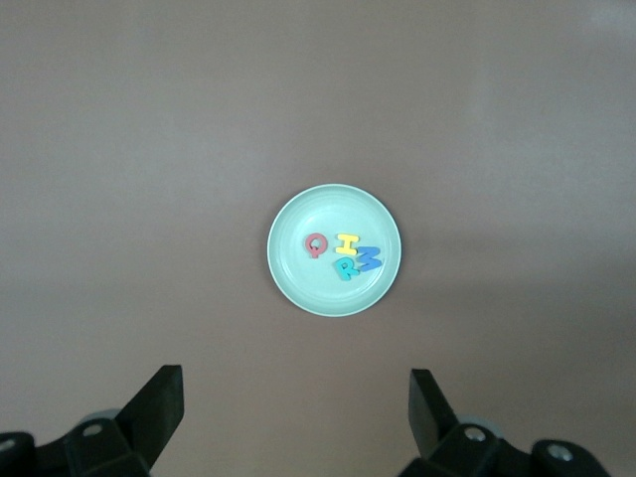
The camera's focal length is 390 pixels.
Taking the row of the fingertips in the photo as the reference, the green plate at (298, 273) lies above it.
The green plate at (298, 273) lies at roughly 60 centimeters from the camera.
